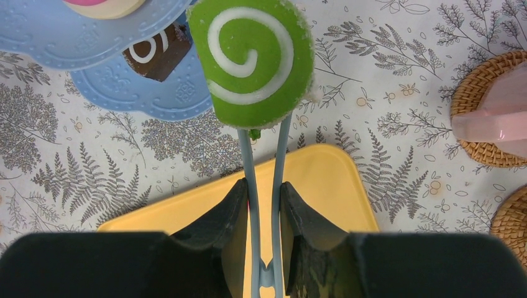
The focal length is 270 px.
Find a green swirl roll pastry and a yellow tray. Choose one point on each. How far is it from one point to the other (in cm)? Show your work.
Green swirl roll pastry: pixel (251, 35), depth ≈ 10.5 cm
Yellow tray: pixel (320, 172), depth ≈ 26.4 cm
Offset across the image ≈ 8.9 cm
Depth offset = 26.4 − 10.5 = 15.9 cm
Total distance = √(offset across the image² + depth offset²) = √(8.9² + 15.9²) = 18.2 cm
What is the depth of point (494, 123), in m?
0.15
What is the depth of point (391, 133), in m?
0.25
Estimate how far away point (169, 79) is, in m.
0.27
